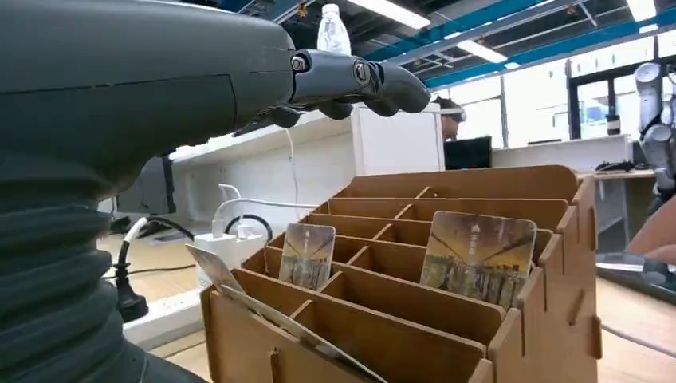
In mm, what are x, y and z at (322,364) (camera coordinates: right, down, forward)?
(-9, 75, 150)

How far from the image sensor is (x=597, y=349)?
191 millimetres

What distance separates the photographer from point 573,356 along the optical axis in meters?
0.17

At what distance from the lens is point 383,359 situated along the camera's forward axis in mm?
153

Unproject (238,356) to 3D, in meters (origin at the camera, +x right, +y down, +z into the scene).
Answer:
(-0.066, 0.103, 0.216)

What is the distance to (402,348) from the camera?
0.14 meters

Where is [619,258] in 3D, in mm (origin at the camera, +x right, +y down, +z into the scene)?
(323, 76, 395)

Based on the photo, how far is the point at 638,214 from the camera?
1804mm

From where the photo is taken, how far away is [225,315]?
227 millimetres

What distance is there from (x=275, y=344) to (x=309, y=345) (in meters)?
0.03

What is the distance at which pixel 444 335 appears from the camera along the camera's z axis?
0.424ft

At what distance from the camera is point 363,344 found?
162mm

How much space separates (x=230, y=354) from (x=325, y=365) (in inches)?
4.20

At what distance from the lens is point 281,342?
6.83 inches
